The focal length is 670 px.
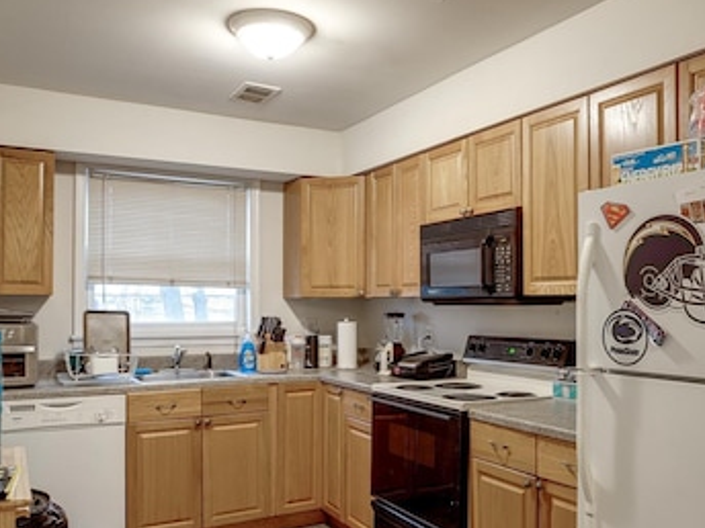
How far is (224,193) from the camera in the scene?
4703 millimetres

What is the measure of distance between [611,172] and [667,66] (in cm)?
41

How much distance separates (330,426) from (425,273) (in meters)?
1.10

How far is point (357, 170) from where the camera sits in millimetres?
4424

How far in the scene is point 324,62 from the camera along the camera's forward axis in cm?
338

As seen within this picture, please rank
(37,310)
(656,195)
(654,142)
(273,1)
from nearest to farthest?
(656,195)
(654,142)
(273,1)
(37,310)

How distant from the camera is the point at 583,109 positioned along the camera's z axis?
2652 mm

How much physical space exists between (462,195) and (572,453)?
1556mm

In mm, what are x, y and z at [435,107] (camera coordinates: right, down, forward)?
(454, -830, 3636)

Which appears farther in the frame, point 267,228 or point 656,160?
point 267,228

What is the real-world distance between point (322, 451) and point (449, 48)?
92.7 inches

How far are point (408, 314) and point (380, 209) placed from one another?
700mm

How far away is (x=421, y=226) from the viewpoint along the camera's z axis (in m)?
3.67

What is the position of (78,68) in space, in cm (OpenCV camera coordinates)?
(-134, -96, 356)

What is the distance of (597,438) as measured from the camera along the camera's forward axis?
71.5 inches

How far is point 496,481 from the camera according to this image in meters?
2.50

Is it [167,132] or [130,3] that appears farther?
[167,132]

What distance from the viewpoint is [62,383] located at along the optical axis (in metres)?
3.76

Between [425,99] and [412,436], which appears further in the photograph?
[425,99]

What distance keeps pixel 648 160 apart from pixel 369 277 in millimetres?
2562

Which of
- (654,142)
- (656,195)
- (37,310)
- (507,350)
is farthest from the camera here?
(37,310)

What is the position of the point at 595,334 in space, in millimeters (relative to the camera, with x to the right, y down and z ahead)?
(688, 200, 1841)

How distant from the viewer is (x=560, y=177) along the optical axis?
2.73 m
